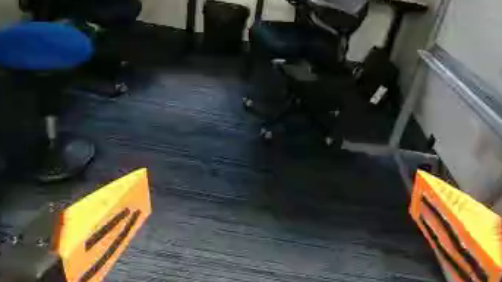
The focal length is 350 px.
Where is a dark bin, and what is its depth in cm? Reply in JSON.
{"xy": [224, 19], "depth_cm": 280.8}
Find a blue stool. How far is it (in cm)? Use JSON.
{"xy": [43, 51], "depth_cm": 117.1}
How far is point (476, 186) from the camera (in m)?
1.585
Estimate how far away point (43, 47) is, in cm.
117.8
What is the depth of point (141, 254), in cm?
119.2
